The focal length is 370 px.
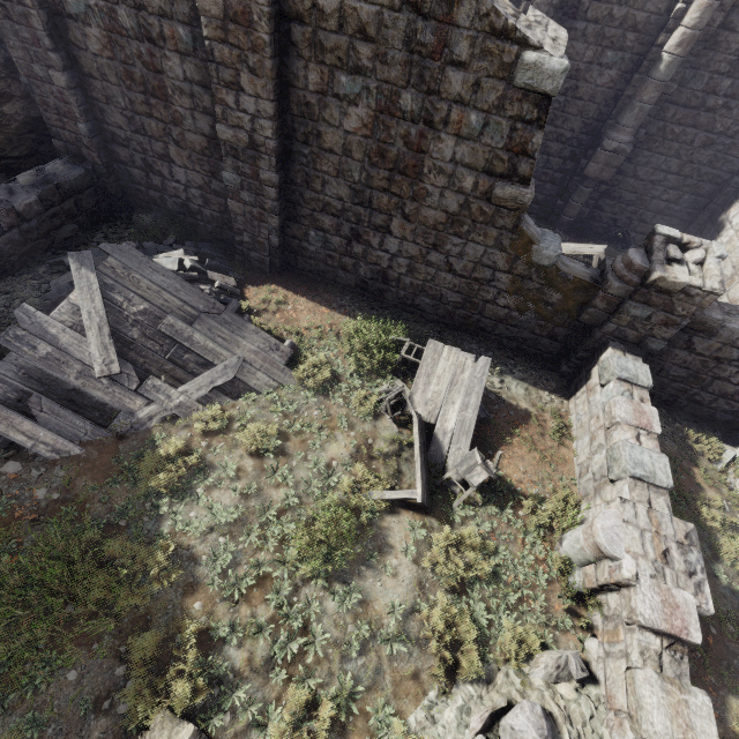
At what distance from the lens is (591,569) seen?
607 centimetres

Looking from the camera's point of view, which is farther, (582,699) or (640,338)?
(640,338)

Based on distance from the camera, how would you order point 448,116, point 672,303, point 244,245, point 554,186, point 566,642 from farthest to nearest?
point 554,186 > point 244,245 > point 672,303 > point 448,116 > point 566,642

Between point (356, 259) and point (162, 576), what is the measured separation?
7700 millimetres

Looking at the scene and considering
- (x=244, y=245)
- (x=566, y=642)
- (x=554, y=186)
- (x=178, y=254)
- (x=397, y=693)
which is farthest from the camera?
(x=554, y=186)

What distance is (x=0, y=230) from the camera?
26.4 ft

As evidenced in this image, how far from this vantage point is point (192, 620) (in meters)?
5.15

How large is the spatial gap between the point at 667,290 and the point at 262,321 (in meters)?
8.76

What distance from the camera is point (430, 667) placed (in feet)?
17.3

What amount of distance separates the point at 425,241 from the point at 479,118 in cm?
262

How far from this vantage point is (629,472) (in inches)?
250

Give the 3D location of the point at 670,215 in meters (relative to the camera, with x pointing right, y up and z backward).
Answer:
(11.99, 6.15, -14.73)

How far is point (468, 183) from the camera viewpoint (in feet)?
24.2

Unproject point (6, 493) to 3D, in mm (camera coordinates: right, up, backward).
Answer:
(-5613, -1919, -5711)

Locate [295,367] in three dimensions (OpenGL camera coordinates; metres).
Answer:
(-1.67, 0.04, -8.30)

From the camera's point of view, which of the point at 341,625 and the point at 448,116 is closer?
the point at 341,625

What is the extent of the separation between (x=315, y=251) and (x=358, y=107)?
11.6 ft

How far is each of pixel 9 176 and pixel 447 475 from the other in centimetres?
1444

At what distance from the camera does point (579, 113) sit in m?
13.3

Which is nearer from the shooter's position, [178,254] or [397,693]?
[397,693]

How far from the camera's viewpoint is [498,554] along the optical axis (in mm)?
6480

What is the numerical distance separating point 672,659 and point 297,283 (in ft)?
33.7

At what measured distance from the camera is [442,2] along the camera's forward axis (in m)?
5.60
